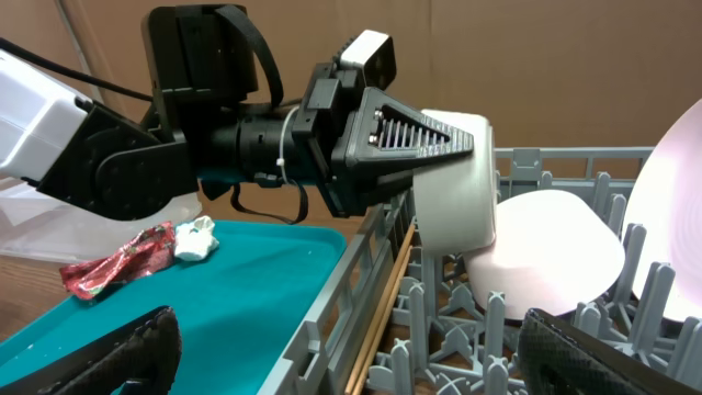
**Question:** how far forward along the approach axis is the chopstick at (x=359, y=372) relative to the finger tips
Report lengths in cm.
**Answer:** 11.2 centimeters forward.

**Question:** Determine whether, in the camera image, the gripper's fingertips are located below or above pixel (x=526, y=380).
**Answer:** The gripper's fingertips appear above pixel (x=526, y=380) in the camera image.

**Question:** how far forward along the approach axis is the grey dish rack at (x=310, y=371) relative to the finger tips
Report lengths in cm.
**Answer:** 7.6 centimeters forward.

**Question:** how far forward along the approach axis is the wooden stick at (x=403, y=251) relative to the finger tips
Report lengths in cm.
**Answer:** 26.3 centimeters forward.

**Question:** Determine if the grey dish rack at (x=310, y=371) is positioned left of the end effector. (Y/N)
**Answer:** Y

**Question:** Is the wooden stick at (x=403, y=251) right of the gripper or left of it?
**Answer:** Right, I think.

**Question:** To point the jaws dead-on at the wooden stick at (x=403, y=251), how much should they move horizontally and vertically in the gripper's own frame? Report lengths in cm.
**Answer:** It's 5.9 centimeters right and 14.9 centimeters down.

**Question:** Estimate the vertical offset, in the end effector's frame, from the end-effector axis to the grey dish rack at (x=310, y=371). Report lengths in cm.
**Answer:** It's 11.0 centimeters down.

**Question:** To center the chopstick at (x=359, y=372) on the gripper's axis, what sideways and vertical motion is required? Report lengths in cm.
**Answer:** Move the gripper 0.8 centimeters right and 15.5 centimeters down.

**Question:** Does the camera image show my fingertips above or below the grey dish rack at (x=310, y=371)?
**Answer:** The fingertips appear above the grey dish rack at (x=310, y=371) in the camera image.

